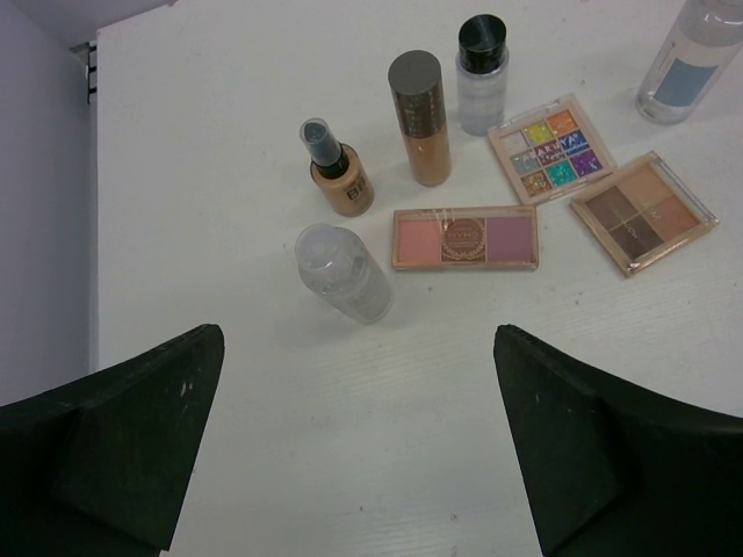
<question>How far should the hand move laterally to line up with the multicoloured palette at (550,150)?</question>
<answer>Probably 13.7 centimetres to the right.</answer>
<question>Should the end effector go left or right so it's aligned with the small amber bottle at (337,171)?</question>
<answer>My answer: left.</answer>
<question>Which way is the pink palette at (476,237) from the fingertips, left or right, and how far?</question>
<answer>My estimate is 8.0 centimetres to the right.</answer>
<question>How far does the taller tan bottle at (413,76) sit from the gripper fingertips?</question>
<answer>16.8 centimetres from the fingertips.</answer>
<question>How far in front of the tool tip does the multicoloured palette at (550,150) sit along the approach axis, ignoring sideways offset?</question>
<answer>Around 20.8 centimetres to go.</answer>
